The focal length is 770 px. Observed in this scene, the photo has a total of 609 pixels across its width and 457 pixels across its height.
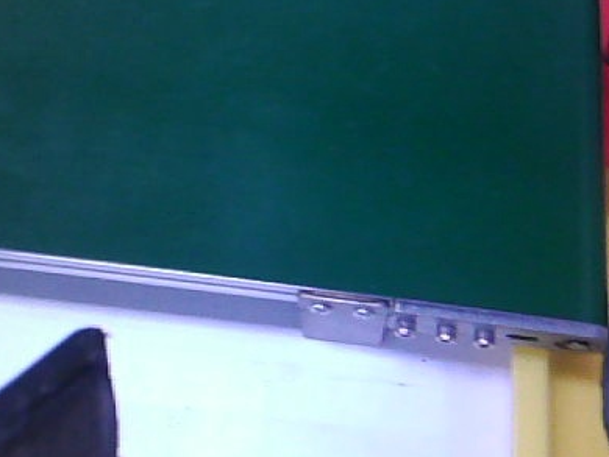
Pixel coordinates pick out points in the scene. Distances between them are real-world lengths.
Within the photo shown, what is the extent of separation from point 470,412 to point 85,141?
0.192 metres

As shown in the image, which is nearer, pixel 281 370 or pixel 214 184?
pixel 214 184

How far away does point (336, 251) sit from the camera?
27.8cm

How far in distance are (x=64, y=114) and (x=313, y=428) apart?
16.1 cm

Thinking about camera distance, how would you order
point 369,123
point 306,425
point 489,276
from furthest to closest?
1. point 306,425
2. point 369,123
3. point 489,276

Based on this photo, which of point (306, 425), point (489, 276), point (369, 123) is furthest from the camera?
point (306, 425)

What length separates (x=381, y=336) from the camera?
1.032 feet

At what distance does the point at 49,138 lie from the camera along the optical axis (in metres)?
0.295

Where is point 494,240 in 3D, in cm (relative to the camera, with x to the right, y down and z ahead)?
(6.9, 0.5, 27.7)

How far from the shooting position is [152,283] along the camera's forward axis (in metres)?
0.283

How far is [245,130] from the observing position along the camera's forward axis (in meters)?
0.294

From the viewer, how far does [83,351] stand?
10.7 centimetres

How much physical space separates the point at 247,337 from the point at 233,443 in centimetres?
4.3

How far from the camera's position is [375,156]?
29.0cm

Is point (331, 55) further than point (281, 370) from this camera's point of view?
No

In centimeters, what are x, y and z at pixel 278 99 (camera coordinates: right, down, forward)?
(-1.0, -5.1, 29.9)

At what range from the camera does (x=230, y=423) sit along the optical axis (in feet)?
1.080

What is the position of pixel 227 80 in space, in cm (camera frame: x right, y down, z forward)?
(-3.0, -5.8, 30.1)

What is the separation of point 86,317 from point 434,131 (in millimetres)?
171

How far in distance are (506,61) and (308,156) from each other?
0.295ft

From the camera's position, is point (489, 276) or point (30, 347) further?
point (30, 347)

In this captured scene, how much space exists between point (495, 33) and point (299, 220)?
113mm

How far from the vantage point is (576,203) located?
0.921 feet
